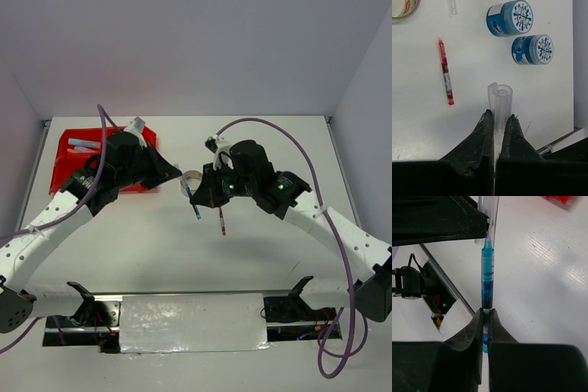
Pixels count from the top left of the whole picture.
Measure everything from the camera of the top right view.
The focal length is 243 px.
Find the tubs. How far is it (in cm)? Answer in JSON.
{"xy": [510, 18], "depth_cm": 44.1}
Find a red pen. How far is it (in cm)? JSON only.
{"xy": [445, 73], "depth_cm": 42.3}
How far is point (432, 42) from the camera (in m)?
0.405
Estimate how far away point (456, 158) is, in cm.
8.1
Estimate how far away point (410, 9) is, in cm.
34.4
